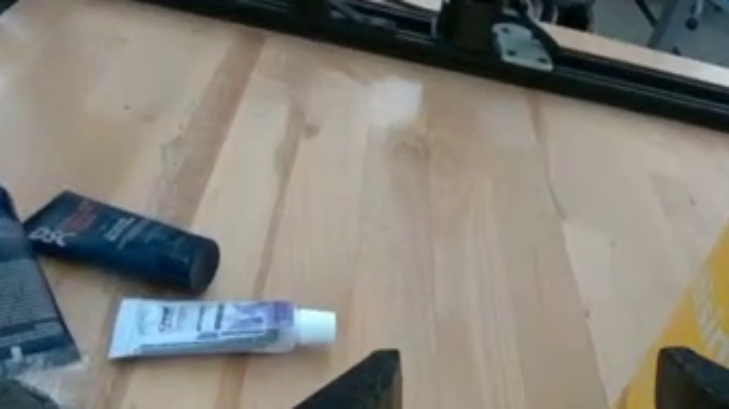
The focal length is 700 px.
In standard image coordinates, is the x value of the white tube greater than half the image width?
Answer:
No.
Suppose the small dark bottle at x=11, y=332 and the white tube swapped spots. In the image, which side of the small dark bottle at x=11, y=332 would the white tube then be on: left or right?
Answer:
Left.
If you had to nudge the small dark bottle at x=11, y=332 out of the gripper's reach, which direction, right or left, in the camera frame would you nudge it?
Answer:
Left.
